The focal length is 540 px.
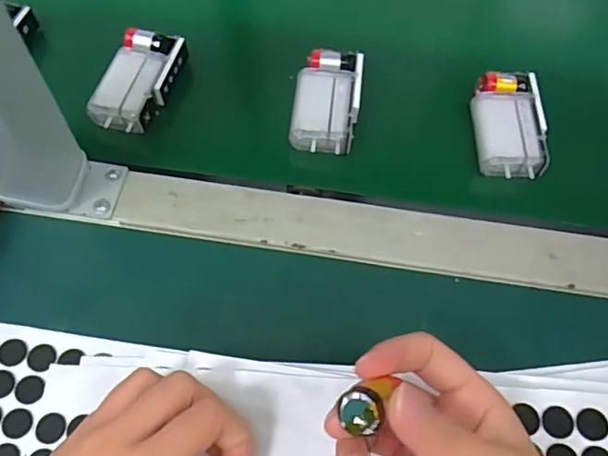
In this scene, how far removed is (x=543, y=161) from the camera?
344mm

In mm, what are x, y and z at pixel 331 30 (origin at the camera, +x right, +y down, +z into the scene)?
(43, -309, 840)

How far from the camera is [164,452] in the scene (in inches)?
8.25

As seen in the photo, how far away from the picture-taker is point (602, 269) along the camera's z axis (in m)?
0.33

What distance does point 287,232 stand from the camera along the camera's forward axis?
335 mm

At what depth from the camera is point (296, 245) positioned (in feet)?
1.09

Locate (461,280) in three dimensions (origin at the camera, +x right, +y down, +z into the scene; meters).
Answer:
(0.095, 0.032, 0.325)

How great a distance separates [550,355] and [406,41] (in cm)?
65.1

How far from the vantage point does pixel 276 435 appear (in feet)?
0.85

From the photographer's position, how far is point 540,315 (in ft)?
1.05

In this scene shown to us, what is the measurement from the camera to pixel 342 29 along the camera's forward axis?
839 millimetres

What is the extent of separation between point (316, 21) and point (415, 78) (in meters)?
0.18

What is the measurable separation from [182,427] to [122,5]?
678 mm

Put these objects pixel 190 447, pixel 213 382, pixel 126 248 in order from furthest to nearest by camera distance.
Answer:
pixel 126 248 > pixel 213 382 > pixel 190 447

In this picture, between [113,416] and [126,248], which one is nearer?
[113,416]

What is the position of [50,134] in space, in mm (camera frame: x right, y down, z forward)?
(-145, -54, 306)

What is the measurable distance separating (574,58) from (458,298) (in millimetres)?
616

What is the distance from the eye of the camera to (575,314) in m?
0.32

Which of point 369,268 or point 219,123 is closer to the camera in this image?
point 369,268

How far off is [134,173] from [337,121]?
0.14 metres

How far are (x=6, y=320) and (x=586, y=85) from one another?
80.0cm

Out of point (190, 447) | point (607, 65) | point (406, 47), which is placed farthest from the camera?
point (406, 47)

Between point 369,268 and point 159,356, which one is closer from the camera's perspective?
point 159,356
